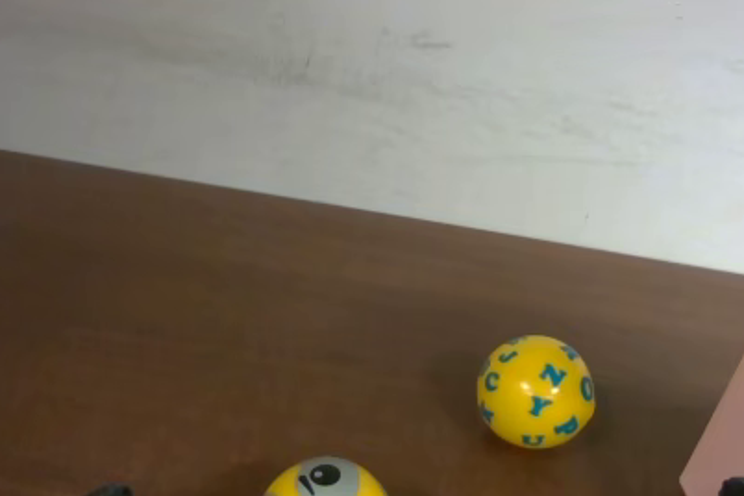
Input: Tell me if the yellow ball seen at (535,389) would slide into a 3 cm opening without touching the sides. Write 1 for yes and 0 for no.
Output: 0
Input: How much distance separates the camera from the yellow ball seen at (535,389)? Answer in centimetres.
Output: 32.1 cm
